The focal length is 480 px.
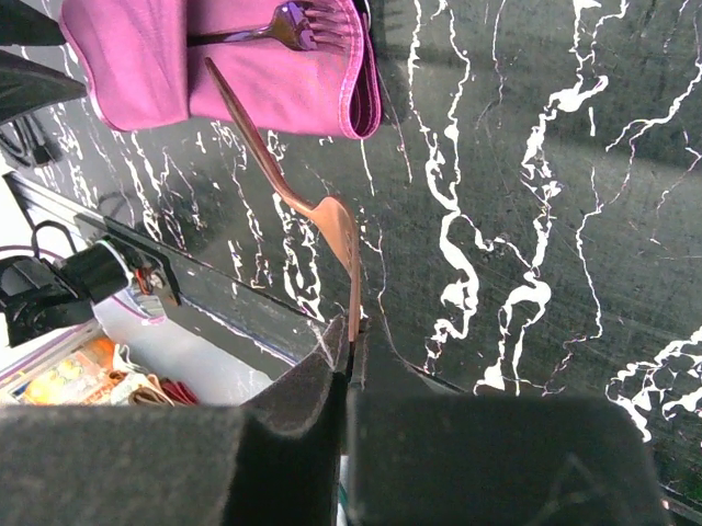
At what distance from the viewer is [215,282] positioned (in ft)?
1.562

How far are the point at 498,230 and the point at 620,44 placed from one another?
0.098 meters

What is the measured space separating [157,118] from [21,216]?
55.6 centimetres

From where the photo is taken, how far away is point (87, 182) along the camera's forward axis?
55.0cm

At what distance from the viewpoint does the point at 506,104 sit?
20.0 cm

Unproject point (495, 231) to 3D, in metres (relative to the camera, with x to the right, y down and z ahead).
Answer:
(0.073, -0.016, 0.237)

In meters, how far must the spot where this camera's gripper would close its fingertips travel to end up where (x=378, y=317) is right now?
0.188

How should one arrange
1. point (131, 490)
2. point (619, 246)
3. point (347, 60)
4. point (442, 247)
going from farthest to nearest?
point (442, 247) > point (347, 60) > point (619, 246) > point (131, 490)

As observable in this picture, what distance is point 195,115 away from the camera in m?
0.328

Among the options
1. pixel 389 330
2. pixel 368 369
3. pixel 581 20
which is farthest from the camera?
pixel 389 330

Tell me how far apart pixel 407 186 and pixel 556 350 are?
12.0 cm

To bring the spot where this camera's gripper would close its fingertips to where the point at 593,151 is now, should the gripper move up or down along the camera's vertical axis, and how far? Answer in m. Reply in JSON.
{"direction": "up", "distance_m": 0.064}

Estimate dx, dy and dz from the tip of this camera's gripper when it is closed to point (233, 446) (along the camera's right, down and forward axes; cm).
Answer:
(-1.0, -0.6, -11.5)

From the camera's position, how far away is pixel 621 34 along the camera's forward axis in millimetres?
161

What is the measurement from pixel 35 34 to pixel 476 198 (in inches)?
13.13

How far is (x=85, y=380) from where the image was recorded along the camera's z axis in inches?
32.62

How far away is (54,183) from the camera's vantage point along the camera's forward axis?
62.5 centimetres

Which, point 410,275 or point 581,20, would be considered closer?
point 581,20

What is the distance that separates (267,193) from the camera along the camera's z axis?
1.128ft

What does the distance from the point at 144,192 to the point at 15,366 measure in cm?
51.1

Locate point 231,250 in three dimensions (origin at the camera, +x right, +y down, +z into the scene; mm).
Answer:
(-102, -11, 420)

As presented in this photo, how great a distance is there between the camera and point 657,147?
0.561 ft

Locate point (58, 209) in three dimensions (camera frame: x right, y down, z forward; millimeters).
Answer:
(-399, -73, 674)

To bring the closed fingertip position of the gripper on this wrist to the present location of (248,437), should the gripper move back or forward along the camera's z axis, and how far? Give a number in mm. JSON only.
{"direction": "back", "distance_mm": 112}

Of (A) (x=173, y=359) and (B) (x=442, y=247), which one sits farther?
(A) (x=173, y=359)

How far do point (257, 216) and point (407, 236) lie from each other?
0.452 feet

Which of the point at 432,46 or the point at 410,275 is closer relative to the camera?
the point at 432,46
